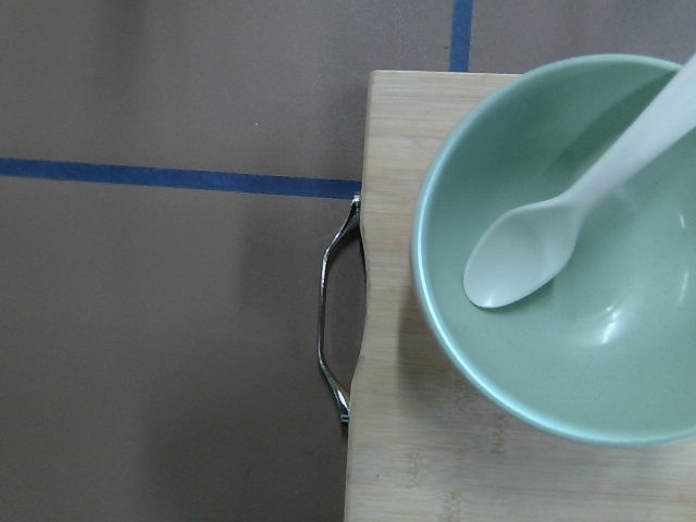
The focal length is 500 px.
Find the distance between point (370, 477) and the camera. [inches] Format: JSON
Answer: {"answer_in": 9.6}
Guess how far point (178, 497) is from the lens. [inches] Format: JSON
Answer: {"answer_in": 10.3}
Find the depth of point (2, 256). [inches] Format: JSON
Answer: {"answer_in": 10.7}
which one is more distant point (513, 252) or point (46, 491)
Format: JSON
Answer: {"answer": "point (46, 491)"}
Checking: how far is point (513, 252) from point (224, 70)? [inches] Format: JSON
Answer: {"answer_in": 7.1}
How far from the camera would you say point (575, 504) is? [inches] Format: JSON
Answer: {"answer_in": 9.4}
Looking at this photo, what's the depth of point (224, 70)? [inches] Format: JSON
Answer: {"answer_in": 10.7}
